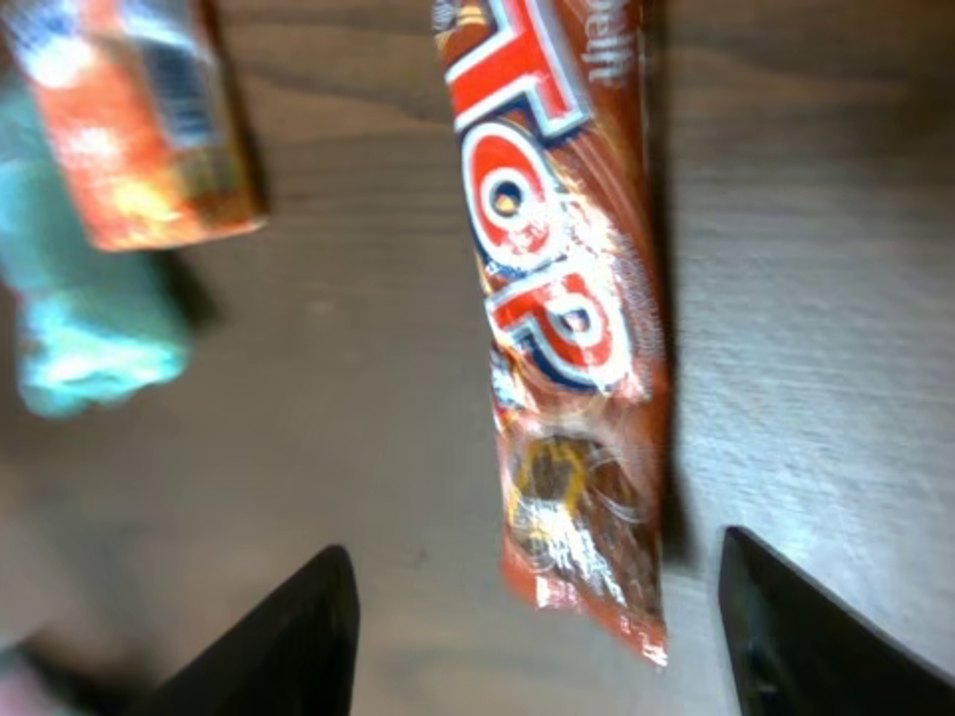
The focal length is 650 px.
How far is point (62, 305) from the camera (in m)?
0.22
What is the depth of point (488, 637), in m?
0.24
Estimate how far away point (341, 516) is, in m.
0.25
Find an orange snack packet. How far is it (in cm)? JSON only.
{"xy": [116, 56], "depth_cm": 17.0}
